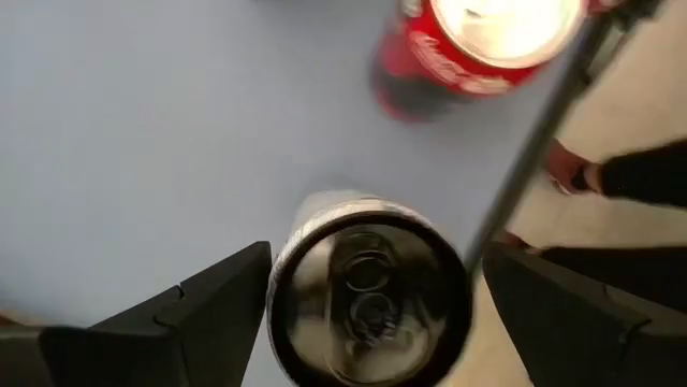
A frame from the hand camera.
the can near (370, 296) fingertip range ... 0.02 m
